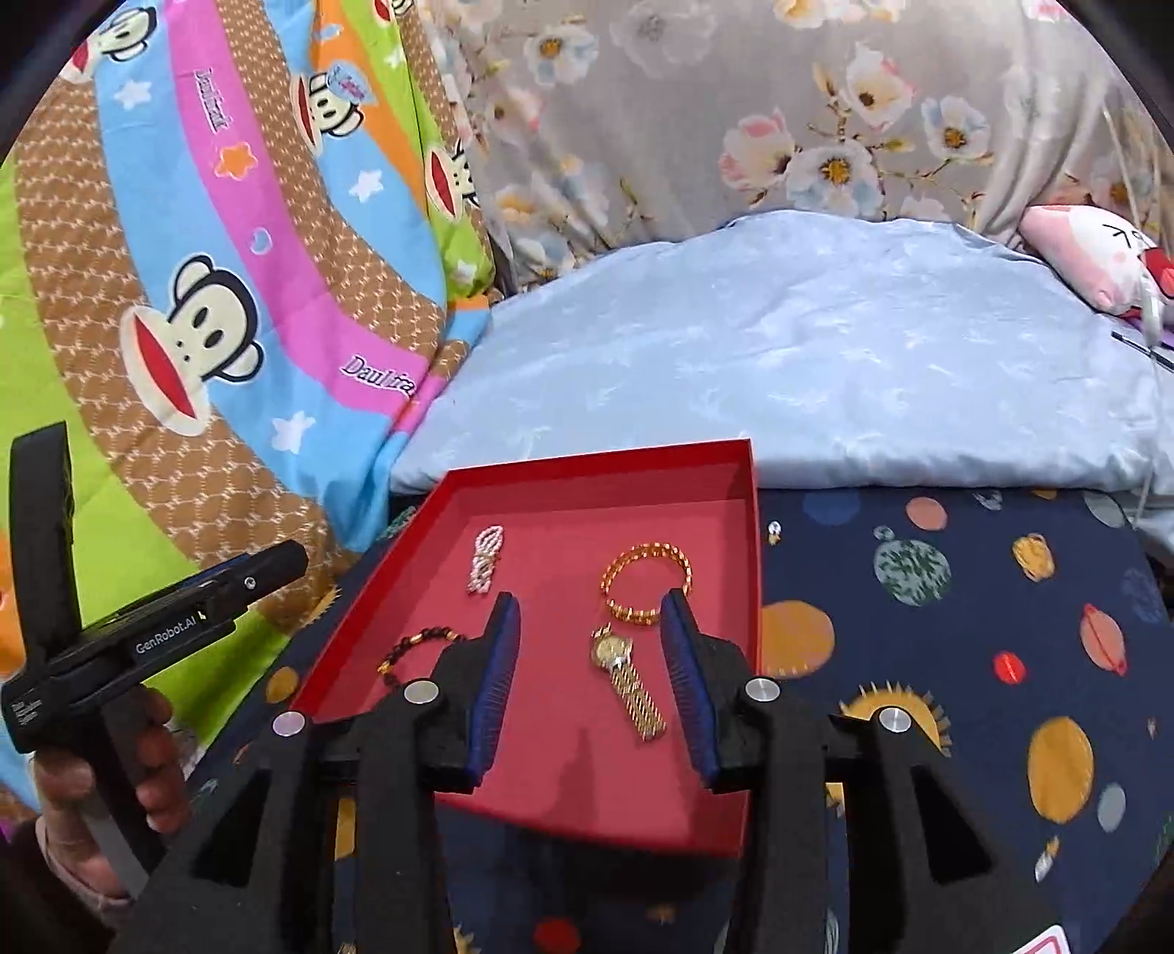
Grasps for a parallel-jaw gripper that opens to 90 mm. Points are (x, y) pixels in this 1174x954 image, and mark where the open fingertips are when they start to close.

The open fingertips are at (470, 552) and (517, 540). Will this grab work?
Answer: Yes

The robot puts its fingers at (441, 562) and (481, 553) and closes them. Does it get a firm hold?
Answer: No

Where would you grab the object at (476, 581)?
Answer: [[462, 569], [518, 555]]

